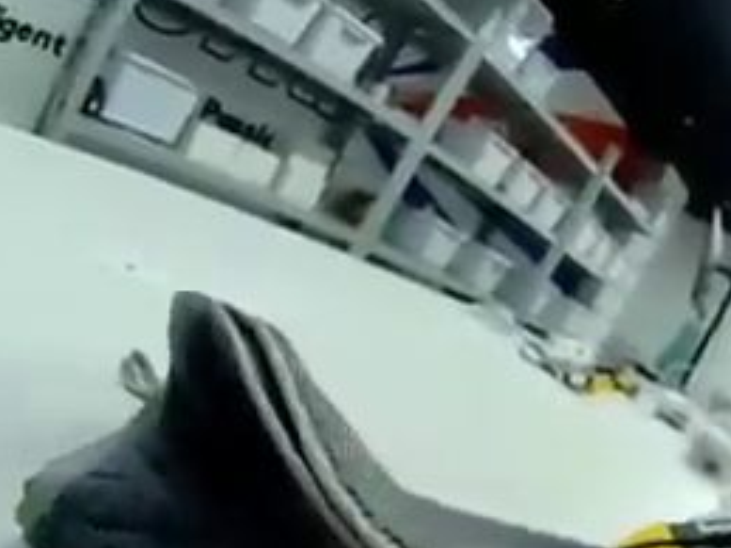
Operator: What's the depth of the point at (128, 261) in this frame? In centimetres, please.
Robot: Depth: 52 centimetres.
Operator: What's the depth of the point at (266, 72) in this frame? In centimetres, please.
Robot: Depth: 299 centimetres.
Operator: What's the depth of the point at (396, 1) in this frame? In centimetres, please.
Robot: Depth: 278 centimetres.
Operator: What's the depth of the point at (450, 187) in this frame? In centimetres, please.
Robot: Depth: 413 centimetres.
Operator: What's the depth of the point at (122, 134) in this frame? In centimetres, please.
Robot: Depth: 227 centimetres.
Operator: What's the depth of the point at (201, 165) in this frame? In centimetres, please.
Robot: Depth: 260 centimetres.
